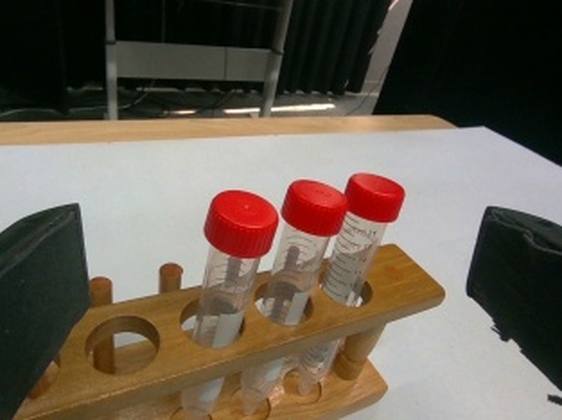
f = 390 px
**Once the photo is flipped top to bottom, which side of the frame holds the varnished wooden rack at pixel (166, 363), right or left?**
Left.

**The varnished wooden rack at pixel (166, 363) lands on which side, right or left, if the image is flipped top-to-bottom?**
Left.

